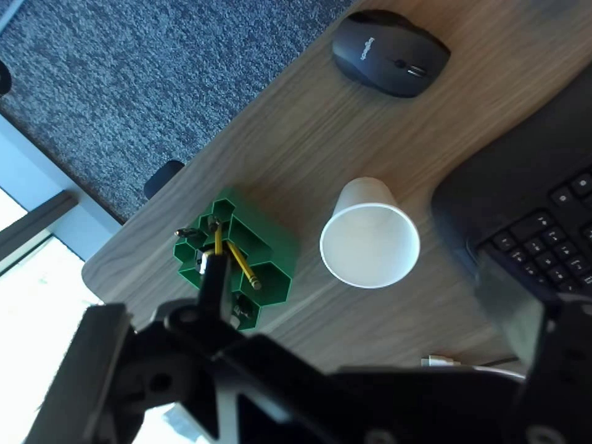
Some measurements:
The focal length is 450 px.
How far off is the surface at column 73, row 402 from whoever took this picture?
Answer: 0.083 metres
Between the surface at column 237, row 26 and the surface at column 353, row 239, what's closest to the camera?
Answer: The surface at column 353, row 239
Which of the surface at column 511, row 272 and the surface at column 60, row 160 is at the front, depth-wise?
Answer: The surface at column 511, row 272
